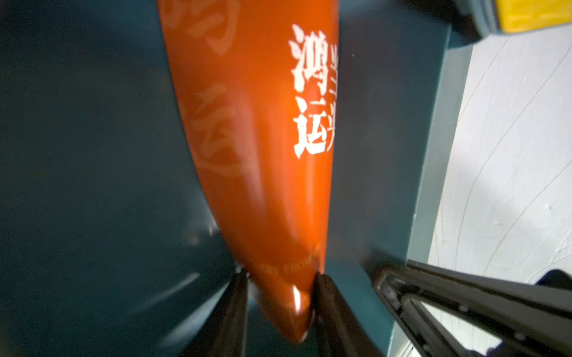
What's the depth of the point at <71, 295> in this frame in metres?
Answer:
0.061
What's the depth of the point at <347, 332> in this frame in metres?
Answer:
0.060
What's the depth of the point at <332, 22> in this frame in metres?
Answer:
0.071
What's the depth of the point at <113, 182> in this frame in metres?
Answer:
0.063
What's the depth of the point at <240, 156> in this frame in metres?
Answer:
0.070
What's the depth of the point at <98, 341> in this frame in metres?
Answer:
0.067
